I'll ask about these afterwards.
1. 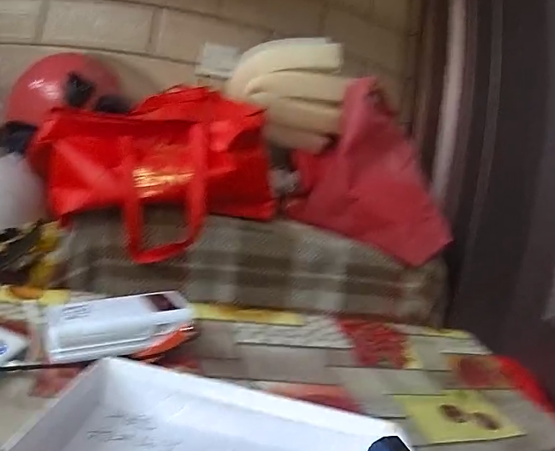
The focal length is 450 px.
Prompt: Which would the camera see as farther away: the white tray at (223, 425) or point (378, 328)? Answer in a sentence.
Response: Point (378, 328) is further away.

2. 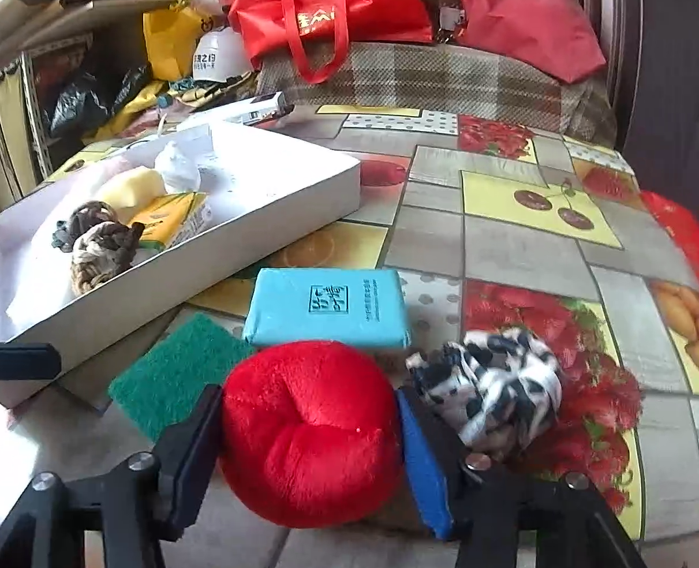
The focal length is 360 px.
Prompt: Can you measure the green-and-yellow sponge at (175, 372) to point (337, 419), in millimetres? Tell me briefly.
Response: Close to 74 millimeters.

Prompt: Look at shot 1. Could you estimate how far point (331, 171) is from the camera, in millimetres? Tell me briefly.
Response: Depth: 829 millimeters.

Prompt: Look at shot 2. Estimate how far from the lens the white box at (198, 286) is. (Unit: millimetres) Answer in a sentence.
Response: I'd estimate 204 millimeters.

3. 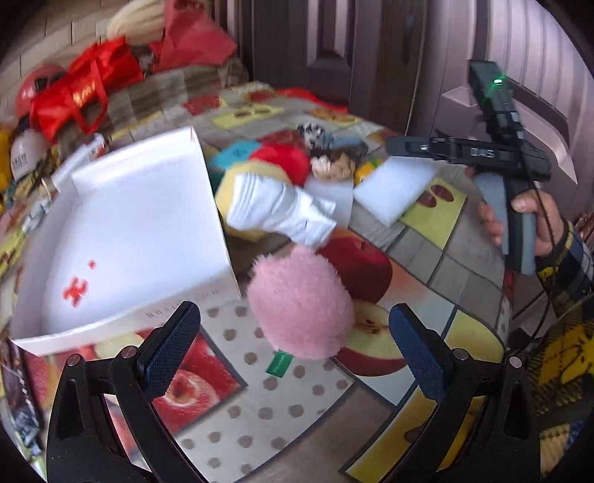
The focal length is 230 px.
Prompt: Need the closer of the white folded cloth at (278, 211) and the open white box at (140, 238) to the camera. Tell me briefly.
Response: Closer: the white folded cloth

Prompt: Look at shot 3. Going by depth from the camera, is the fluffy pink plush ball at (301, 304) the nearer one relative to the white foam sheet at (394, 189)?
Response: yes

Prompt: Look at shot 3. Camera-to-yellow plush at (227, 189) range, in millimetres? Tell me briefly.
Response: Approximately 177 millimeters.

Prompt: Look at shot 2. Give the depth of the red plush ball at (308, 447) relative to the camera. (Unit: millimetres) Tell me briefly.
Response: Approximately 94 millimeters.

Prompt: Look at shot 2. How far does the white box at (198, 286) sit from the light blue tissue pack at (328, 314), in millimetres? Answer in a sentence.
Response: They're about 95 millimeters apart.

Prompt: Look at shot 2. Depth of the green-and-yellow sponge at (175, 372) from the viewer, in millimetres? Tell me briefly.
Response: About 130 millimeters from the camera.

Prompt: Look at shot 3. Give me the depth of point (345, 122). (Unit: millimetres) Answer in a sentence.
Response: The camera is 421 millimeters from point (345, 122).

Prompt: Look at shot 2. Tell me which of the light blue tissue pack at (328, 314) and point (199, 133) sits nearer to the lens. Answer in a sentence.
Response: I'd say the light blue tissue pack at (328, 314).

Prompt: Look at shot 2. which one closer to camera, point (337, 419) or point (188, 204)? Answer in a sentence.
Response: That would be point (337, 419).

